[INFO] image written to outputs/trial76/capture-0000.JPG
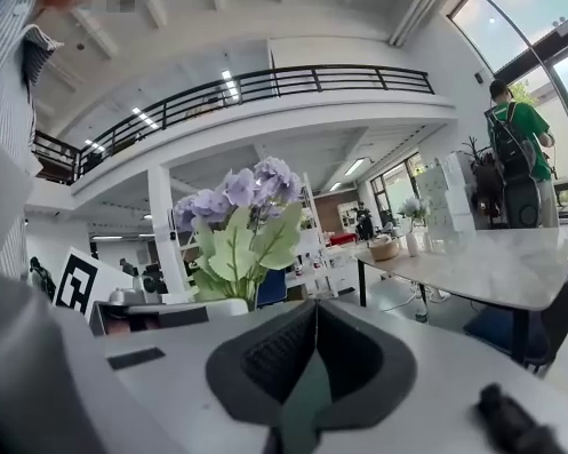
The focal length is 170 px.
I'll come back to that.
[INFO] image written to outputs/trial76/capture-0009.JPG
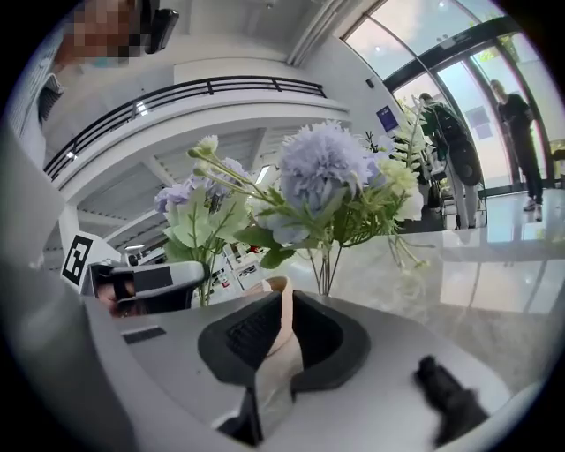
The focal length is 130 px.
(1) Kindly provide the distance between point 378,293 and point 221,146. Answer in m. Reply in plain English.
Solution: Measured in 3D, the distance from point 378,293 to point 221,146 is 2.97 m.
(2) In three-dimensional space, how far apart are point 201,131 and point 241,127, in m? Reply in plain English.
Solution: The 3D distance between point 201,131 and point 241,127 comes to 0.57 m.
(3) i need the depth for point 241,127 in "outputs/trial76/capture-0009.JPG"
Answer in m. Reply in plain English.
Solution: Point 241,127 in "outputs/trial76/capture-0009.JPG" is at a depth of 1.64 m.
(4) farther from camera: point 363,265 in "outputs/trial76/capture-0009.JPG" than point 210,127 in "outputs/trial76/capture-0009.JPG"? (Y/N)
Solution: N
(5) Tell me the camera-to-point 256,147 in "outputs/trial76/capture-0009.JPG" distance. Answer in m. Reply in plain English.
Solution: The estimated depth of point 256,147 in "outputs/trial76/capture-0009.JPG" from the camera is 2.58 m.
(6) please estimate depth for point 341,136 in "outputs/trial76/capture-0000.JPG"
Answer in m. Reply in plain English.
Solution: In camera coordinates, point 341,136 in "outputs/trial76/capture-0000.JPG" has a depth of 3.13 m.
